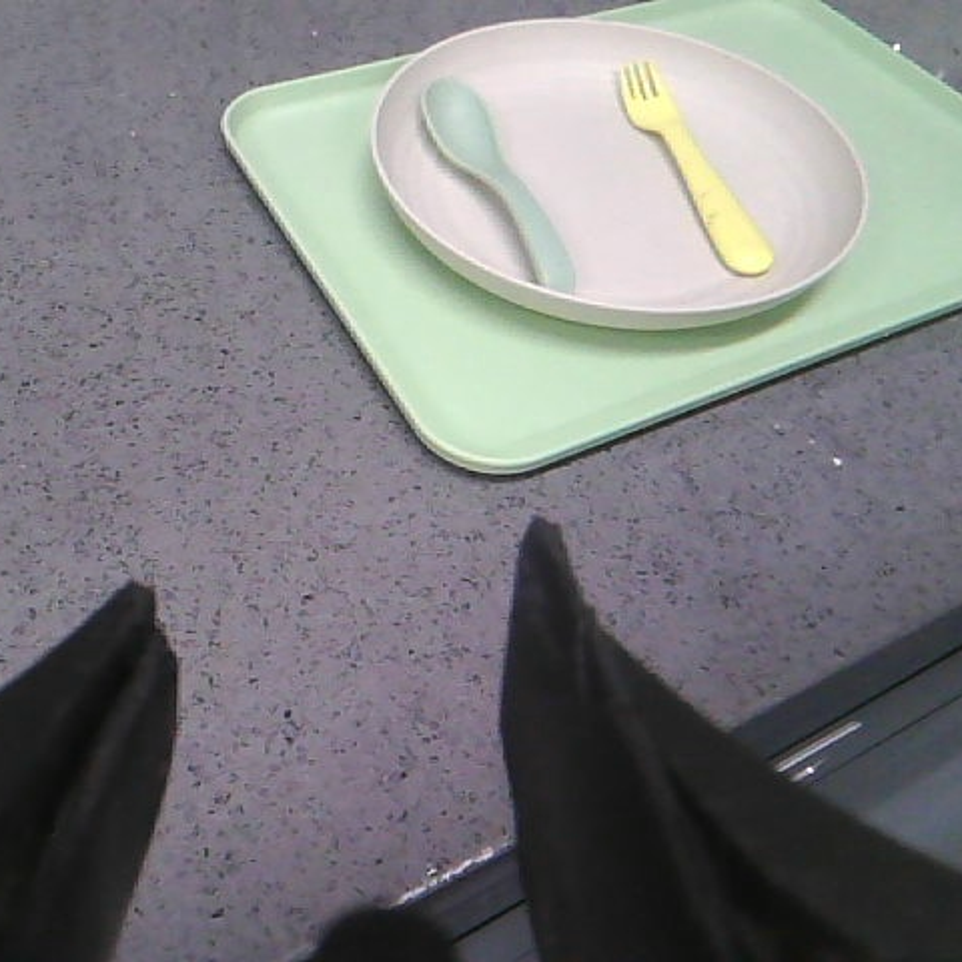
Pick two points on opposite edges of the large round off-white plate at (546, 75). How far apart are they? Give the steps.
Real span ≈ 21.7 cm
Opposite edges: (373, 134), (861, 216)
Span in the image = √((861 - 373)² + (216 - 134)²) = 495 px
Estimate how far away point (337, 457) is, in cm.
36.7
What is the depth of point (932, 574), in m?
0.344
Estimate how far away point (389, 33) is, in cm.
56.9
